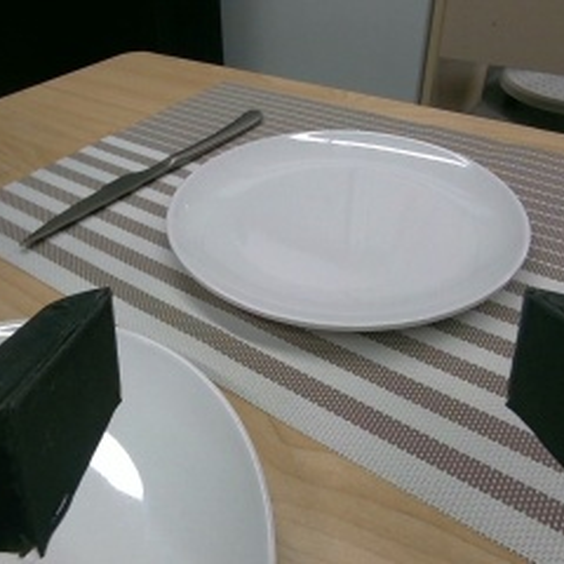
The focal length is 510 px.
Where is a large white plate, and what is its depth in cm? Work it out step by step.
Pixel: (346, 229)
Endpoints: (168, 231), (529, 231)
Size in pixels = 529 - 168 = 361 px
True size ~ 19.3 cm
Depth = focal length * true size / size in pixels = 510 * 19.3 / 361 = 27.3 cm
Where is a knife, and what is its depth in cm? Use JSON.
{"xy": [132, 182], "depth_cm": 35.2}
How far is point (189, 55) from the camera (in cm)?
149.2
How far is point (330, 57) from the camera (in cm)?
154.5
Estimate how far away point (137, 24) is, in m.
1.402
